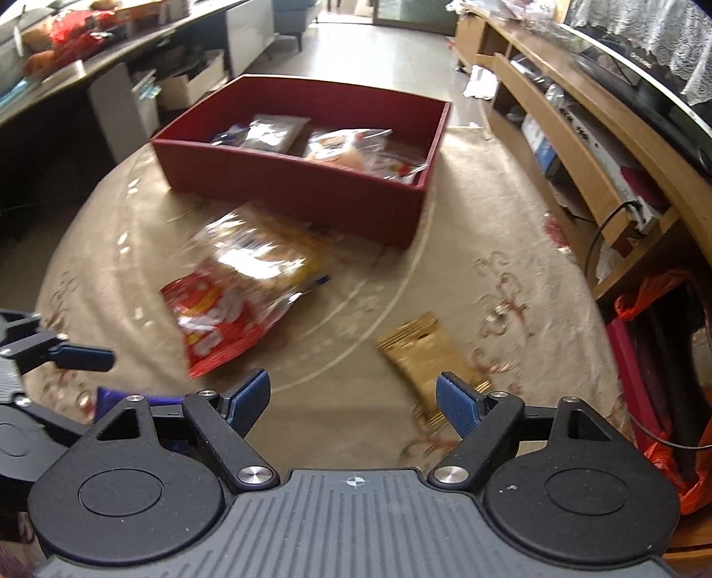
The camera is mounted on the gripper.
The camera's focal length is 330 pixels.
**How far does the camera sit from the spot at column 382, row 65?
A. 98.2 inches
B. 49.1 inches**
B. 49.1 inches

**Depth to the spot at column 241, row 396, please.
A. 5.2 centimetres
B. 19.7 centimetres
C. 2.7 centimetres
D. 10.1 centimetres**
D. 10.1 centimetres

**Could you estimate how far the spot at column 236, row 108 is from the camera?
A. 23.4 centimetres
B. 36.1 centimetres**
B. 36.1 centimetres

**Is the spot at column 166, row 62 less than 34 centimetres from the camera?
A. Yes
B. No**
B. No

